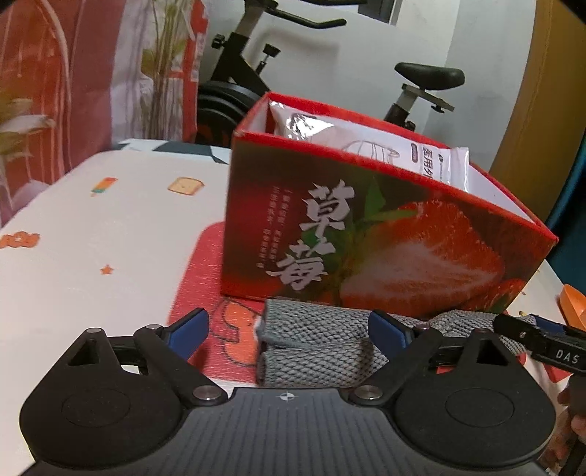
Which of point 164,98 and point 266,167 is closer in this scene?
point 266,167

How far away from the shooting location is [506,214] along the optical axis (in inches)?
6.20

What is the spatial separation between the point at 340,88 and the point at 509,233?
1051 millimetres

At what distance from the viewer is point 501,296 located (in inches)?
8.44

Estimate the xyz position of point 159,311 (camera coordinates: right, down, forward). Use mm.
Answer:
(-96, 48, 185)

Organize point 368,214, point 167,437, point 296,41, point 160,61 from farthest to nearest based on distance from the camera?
point 296,41 > point 160,61 > point 368,214 > point 167,437

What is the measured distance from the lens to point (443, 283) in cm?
19.8

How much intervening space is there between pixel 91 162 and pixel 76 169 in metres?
0.029

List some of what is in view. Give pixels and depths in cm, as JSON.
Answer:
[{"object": "folded grey knitted cloth", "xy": [315, 341], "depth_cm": 15.0}, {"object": "red strawberry-printed box", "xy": [366, 238], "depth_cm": 17.3}, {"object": "pale cartoon-print cover", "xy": [110, 227], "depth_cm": 24.1}, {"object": "white packet", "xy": [330, 136], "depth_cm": 30.4}]

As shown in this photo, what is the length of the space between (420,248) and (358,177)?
73mm

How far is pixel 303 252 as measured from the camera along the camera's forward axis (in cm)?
18.1

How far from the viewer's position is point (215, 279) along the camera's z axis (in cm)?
22.4

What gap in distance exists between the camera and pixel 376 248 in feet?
0.582

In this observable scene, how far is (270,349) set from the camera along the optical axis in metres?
0.145

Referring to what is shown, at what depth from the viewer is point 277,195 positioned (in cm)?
15.6

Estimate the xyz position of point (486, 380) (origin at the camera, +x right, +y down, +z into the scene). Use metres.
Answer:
(0.054, 0.036, 0.053)

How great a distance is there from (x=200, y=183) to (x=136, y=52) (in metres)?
0.317

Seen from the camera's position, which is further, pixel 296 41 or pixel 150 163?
pixel 296 41
